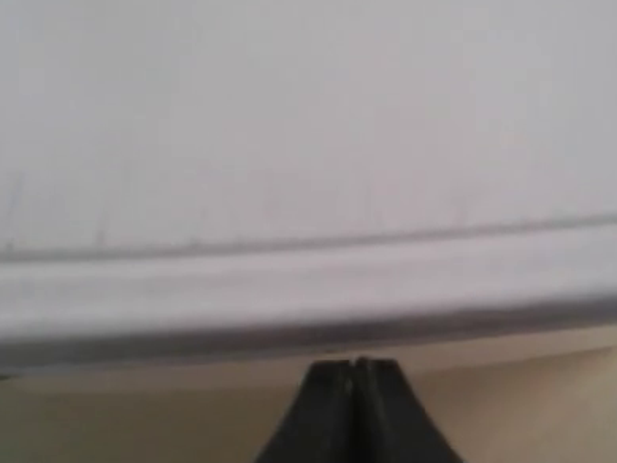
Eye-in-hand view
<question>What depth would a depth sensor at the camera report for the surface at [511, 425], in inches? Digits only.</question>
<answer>6.9</answer>
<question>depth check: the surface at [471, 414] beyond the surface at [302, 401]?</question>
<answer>yes</answer>
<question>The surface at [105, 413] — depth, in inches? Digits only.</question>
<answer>6.8</answer>
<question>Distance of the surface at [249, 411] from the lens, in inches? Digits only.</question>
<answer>6.9</answer>
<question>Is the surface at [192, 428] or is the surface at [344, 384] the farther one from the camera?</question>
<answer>surface at [192, 428]</answer>
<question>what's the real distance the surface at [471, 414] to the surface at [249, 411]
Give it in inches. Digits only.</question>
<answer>1.9</answer>
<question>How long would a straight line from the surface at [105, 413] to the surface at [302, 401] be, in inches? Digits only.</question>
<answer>3.4</answer>
